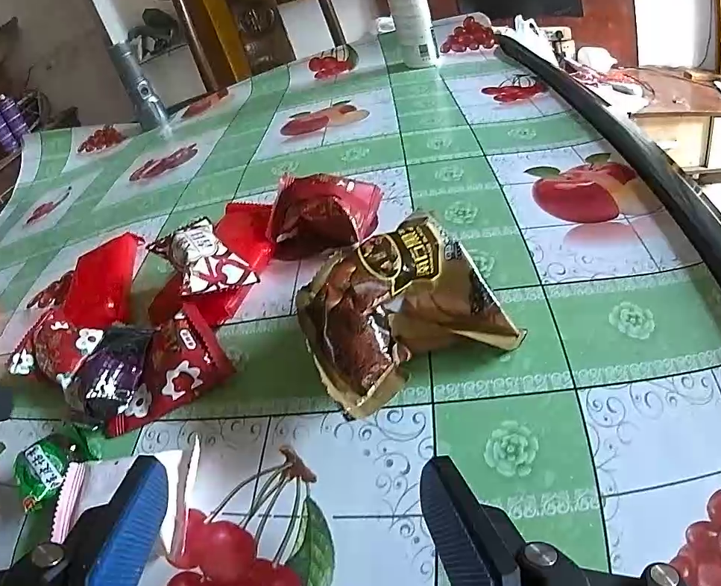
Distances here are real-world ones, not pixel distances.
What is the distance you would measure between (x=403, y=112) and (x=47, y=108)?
1.772 metres

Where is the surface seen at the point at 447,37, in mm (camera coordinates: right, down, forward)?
(125, -339, 537)

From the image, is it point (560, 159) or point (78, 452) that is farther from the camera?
point (560, 159)

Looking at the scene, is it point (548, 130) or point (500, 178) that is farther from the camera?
point (548, 130)

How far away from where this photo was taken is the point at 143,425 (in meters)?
0.195

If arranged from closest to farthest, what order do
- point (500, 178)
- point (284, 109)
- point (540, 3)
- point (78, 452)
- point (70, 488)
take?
point (70, 488), point (78, 452), point (500, 178), point (284, 109), point (540, 3)

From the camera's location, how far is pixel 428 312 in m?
0.181

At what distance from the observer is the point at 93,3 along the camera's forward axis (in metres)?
1.108

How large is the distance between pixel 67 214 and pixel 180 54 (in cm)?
120.3

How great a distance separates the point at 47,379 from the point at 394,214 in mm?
232

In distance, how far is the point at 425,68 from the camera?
51.3 centimetres

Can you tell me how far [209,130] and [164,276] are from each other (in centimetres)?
30.0

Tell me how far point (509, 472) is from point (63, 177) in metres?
0.721

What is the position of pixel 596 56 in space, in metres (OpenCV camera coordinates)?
(0.932, -0.918, 1.431)

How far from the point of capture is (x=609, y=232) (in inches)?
8.94

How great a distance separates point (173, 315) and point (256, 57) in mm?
1065

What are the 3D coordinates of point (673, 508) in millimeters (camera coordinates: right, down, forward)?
(112, 68, 119)

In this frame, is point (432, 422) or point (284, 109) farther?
point (284, 109)

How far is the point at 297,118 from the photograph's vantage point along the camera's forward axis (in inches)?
18.14

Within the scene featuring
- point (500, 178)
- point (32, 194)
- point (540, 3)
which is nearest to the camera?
point (500, 178)

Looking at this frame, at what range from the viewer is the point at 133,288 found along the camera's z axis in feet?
0.939

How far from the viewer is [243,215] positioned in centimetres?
29.8

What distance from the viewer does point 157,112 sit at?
24.03 inches
